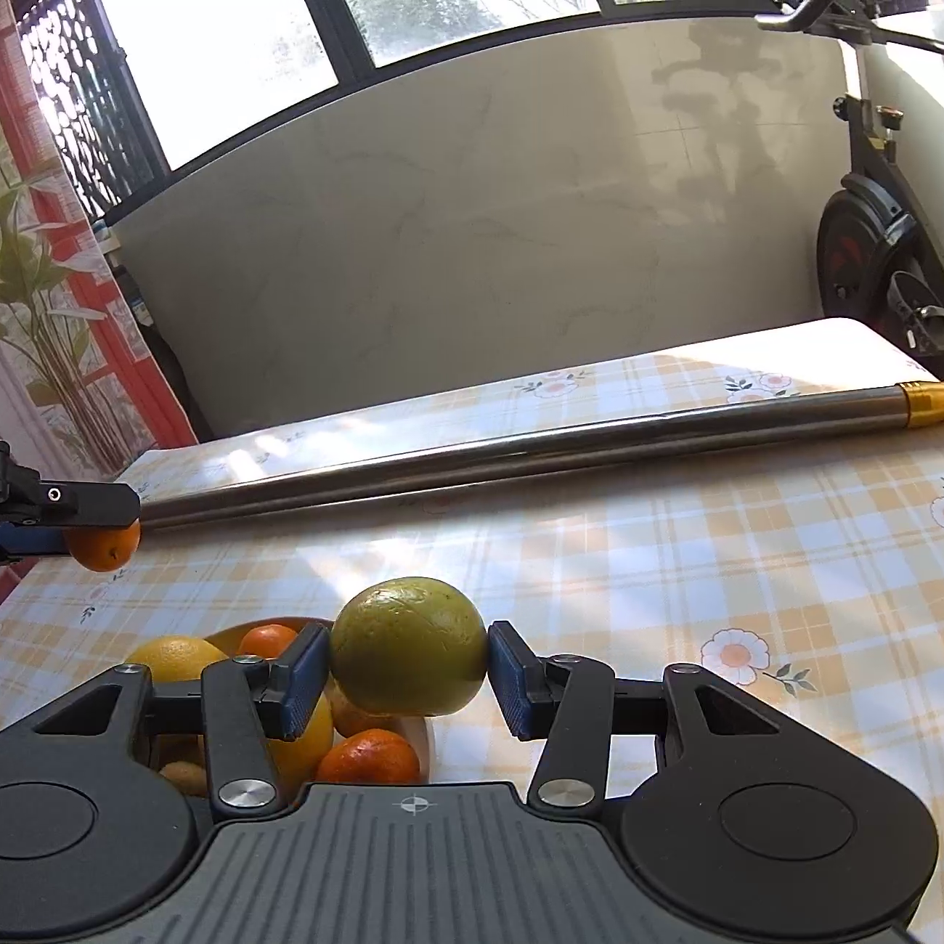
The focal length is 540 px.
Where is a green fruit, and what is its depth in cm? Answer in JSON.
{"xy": [410, 637], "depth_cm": 11.9}
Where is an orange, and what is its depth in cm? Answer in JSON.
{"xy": [374, 755], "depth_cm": 18.1}
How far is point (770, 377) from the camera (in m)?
0.349
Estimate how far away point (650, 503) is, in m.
0.291
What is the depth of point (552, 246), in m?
1.244
